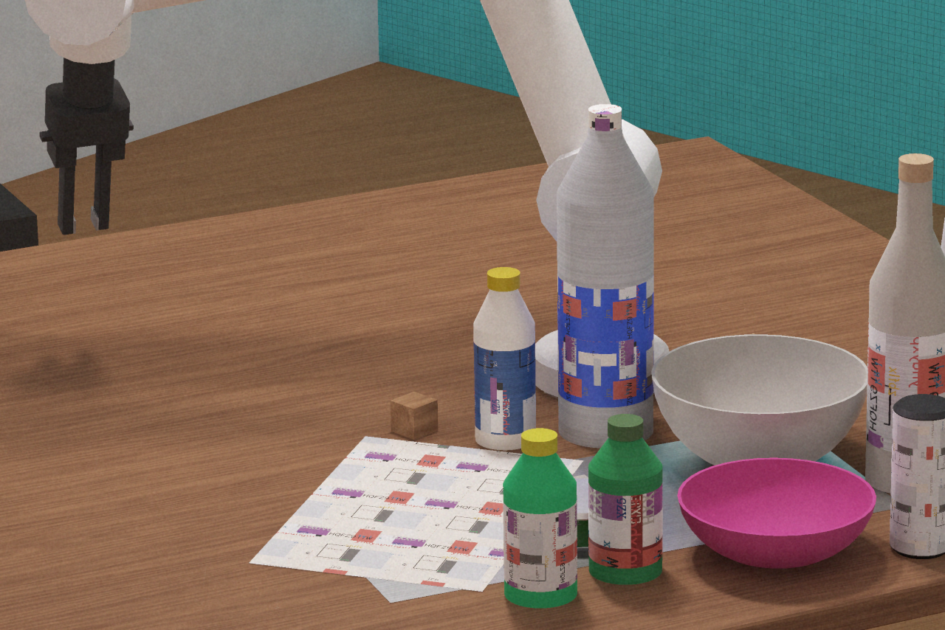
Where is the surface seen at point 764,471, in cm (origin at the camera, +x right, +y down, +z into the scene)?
(25.5, 13.6, 343.6)

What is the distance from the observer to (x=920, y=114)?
267.58 inches

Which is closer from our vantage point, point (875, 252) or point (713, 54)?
point (875, 252)

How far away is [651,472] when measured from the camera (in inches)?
129.56

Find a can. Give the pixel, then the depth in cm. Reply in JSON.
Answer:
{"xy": [918, 477], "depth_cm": 332.6}

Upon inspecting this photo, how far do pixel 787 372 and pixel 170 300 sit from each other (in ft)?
2.279

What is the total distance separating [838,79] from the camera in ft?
22.635

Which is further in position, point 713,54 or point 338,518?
point 713,54

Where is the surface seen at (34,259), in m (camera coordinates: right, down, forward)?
(-0.457, -0.058, 4.103)

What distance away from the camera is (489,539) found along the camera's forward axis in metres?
3.407

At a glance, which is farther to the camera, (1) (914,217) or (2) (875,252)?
(2) (875,252)

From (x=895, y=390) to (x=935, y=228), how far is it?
129.35 inches

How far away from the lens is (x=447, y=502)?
3485 millimetres

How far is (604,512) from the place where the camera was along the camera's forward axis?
3.298m

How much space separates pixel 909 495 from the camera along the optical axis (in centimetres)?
333.5

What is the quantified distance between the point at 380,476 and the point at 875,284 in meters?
0.478

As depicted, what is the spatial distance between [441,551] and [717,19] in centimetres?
376.7

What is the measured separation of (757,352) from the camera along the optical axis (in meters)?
3.635
